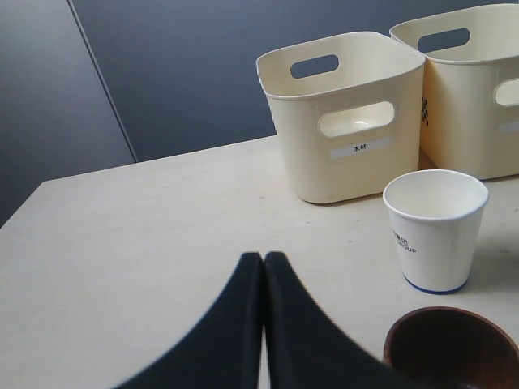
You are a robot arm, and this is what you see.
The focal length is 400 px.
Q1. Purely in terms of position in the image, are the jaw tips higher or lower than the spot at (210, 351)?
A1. Higher.

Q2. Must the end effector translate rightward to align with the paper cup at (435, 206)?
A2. Yep.

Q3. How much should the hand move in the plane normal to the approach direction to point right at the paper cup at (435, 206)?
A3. Right 16.3 centimetres, down 8.6 centimetres.

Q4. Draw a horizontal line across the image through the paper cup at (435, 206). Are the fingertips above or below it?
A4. Below.

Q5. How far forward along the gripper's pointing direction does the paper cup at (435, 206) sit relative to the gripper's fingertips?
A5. 24.0 centimetres.

